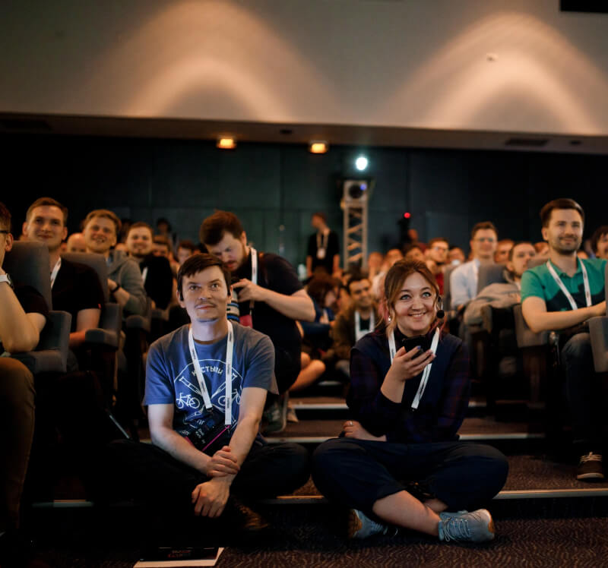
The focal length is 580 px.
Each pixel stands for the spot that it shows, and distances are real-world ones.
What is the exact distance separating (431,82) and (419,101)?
0.23 m

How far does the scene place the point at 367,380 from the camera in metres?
1.85

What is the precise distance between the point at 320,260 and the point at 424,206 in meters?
2.09

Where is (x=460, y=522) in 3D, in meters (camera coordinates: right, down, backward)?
(0.45, 0.68, -1.66)

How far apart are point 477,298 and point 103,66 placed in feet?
15.0

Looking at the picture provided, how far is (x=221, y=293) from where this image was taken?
1.89 meters

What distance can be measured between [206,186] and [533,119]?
425 centimetres

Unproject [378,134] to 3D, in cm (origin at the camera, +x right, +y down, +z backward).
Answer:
(89, -179, -698)

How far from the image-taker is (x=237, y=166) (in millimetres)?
8109

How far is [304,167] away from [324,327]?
471 centimetres

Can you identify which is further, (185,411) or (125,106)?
(125,106)

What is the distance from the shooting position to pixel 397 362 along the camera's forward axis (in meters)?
1.72

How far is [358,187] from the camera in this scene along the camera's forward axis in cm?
791

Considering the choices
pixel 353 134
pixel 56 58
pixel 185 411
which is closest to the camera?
pixel 185 411

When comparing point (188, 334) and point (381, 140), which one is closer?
point (188, 334)

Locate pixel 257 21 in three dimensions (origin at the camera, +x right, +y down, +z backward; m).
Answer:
(-0.49, -2.73, -6.08)

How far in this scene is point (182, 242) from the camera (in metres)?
5.04

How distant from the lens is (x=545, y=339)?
2.64 meters

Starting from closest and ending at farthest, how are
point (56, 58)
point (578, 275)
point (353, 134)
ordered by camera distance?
1. point (578, 275)
2. point (56, 58)
3. point (353, 134)

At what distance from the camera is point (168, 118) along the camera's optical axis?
244 inches

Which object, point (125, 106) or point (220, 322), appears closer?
point (220, 322)

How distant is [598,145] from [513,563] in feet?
22.9

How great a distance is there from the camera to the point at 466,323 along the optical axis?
3430mm
